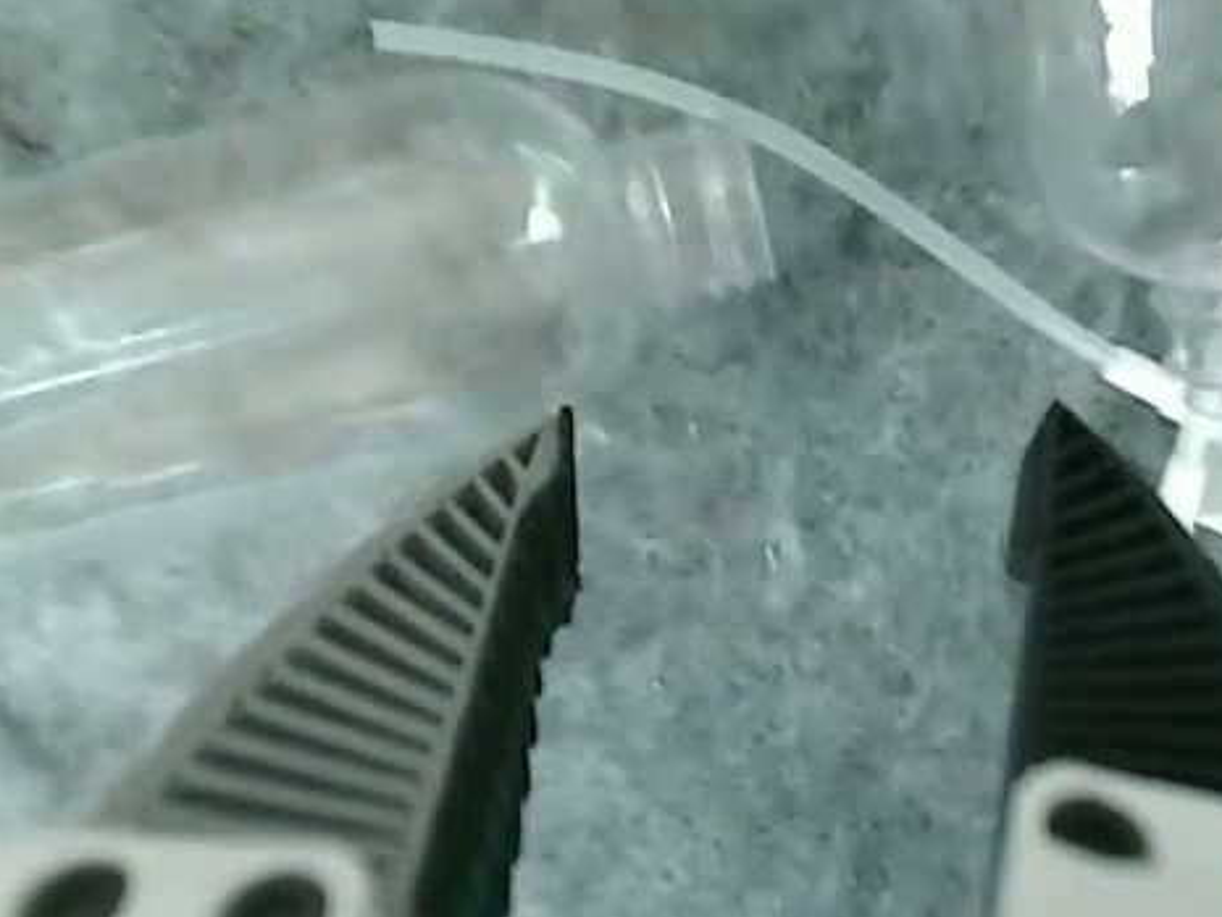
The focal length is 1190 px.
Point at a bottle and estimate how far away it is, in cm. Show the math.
Pixel: (413, 253)
Opposite edges: (271, 114), (330, 456)
Size in pixels = √((330 − 271)² + (456 − 114)²) = 347 px
Real size ≈ 4.0 cm
Distance = focal length × real size / size in pixels = 1190 × 4.0 / 347 = 13.7 cm
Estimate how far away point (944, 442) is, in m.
0.14
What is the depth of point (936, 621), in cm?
14.5
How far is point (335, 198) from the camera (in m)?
0.13
